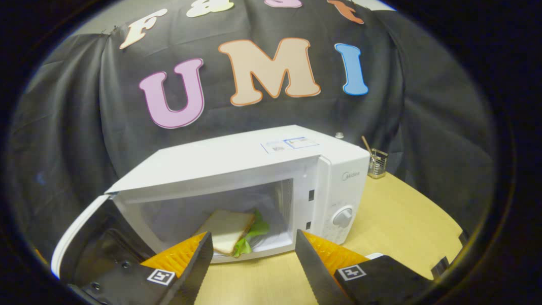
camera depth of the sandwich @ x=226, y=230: 27.9cm
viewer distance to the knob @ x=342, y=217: 24.0cm
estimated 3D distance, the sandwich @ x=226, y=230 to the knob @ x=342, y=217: 22.2cm
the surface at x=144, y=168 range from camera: 23.9cm
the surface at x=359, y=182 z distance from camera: 22.9cm
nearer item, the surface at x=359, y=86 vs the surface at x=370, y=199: The surface at x=370, y=199
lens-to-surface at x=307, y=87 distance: 58.9cm
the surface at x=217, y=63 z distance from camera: 49.8cm
